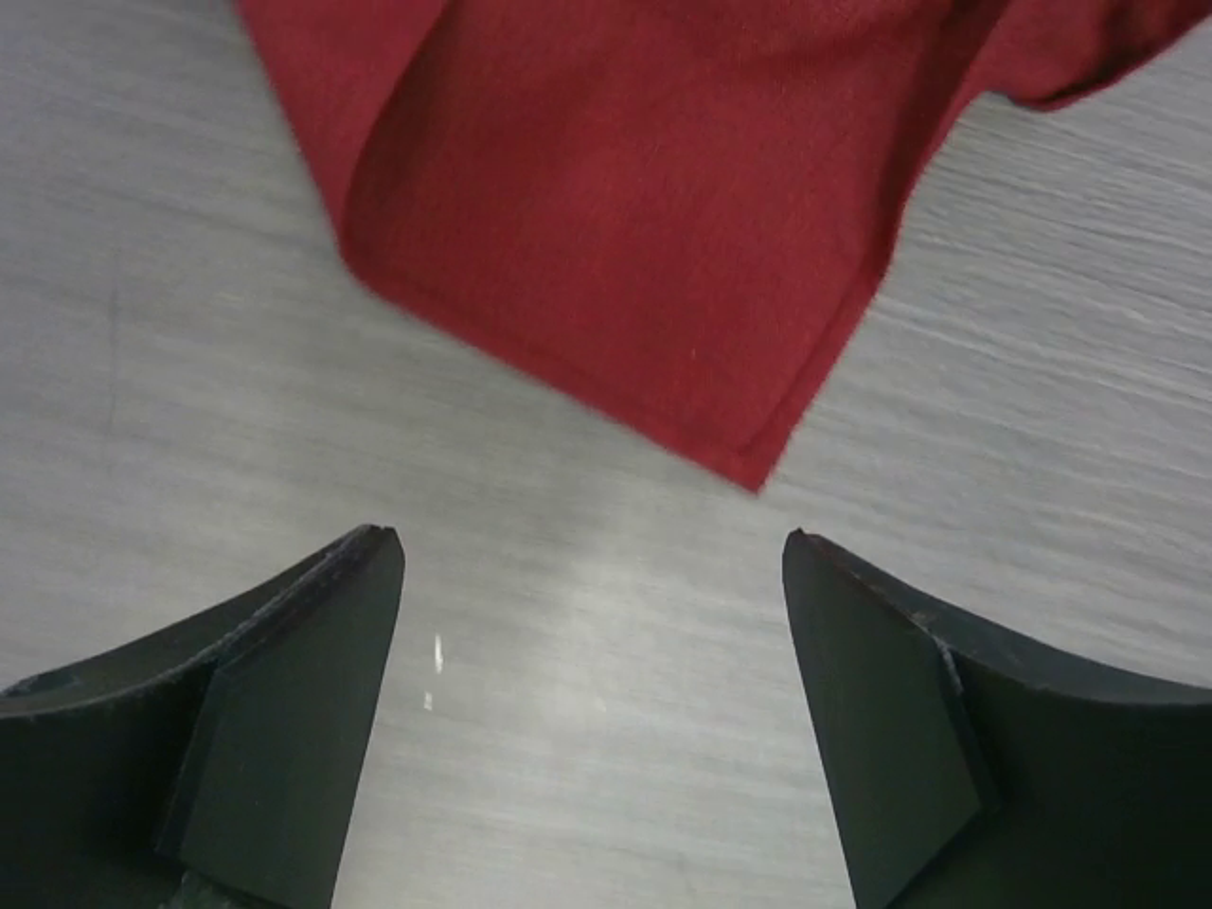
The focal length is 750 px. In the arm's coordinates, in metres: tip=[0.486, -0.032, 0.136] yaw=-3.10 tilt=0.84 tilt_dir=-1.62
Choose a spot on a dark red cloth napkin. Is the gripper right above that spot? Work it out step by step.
Dark red cloth napkin: pixel (641, 197)
Where the gripper would land: (565, 499)
Error right in the picture ≈ 0.025 m
Error up in the picture ≈ 0.101 m
Picture right, in the arm's axes = (cos(yaw), sin(yaw)) = (cos(-3.10), sin(-3.10)) = (-0.999, -0.042)
Picture up, in the arm's axes = (-sin(yaw), cos(yaw)) = (0.042, -0.999)
Move = error right × picture right + error up × picture up = 0.025 × (-0.999, -0.042) + 0.101 × (0.042, -0.999) = (-0.021, -0.102) m
New position = tip + move = (0.486, -0.032) + (-0.021, -0.102) = (0.465, -0.134) m
Length of the move = √((-0.021)² + (-0.102)²) = 0.104 m
Lined up (within 0.02 m)? 0.104 ≥ 0.02, so no
